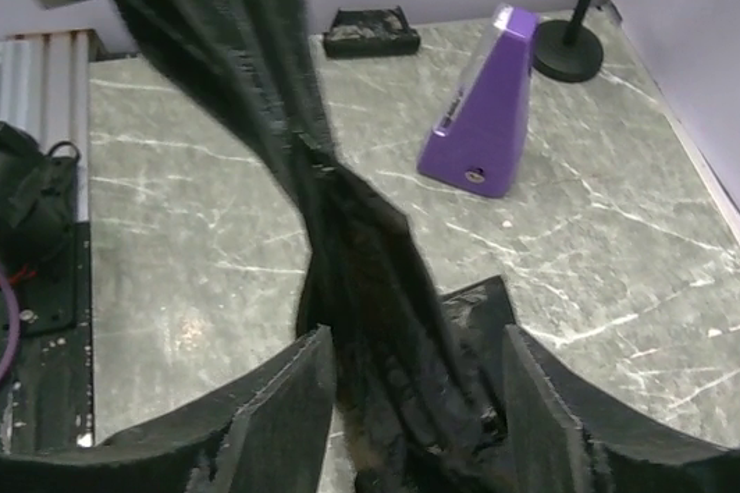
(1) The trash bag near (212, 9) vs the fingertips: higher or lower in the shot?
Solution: higher
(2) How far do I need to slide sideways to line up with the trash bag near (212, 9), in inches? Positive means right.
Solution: -1.6
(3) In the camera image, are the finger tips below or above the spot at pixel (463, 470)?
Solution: above
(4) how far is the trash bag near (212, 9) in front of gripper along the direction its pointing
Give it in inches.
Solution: 1.2
